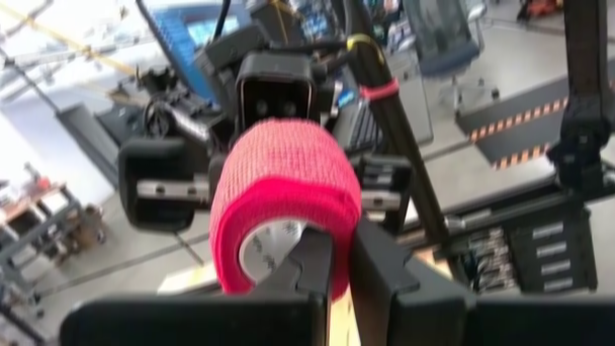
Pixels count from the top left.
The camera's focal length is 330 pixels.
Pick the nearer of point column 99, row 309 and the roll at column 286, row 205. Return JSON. {"answer": "point column 99, row 309"}
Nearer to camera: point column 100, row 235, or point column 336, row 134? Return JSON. {"answer": "point column 336, row 134"}
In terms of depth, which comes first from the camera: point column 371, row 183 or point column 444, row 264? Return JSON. {"answer": "point column 371, row 183"}
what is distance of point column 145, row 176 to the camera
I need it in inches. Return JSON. {"answer_in": 8.3}
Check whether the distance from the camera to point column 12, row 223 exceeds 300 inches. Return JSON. {"answer": false}
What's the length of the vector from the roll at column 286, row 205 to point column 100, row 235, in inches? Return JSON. {"answer_in": 210.4}
